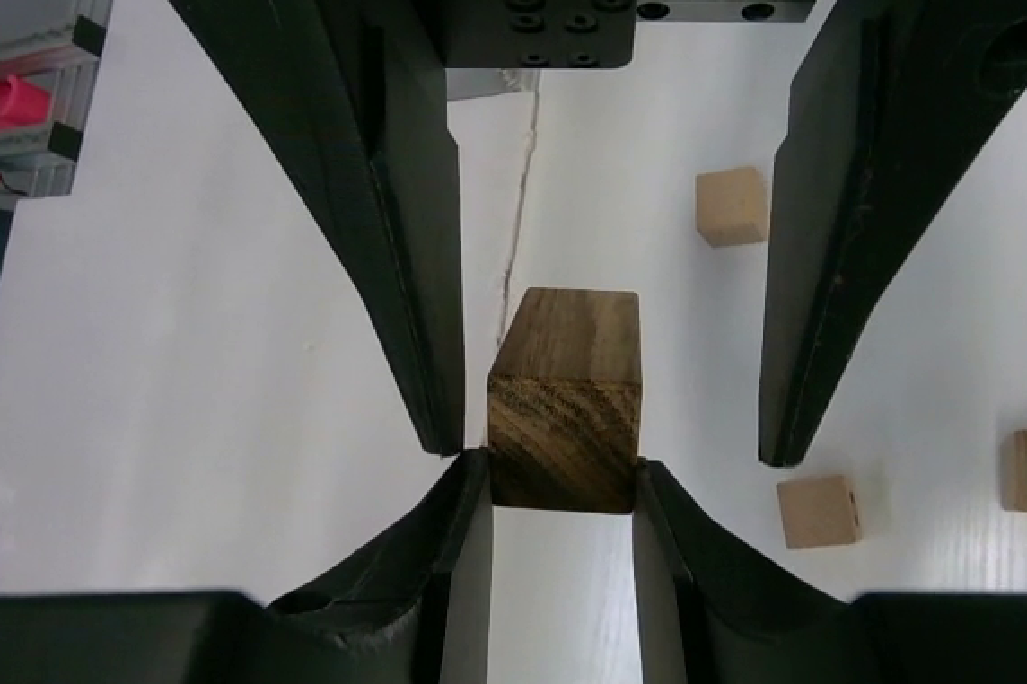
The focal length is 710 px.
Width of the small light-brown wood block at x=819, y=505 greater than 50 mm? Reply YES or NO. NO
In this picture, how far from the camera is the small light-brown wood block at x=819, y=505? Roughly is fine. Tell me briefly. The distance between the lens and the small light-brown wood block at x=819, y=505 is 308 mm.
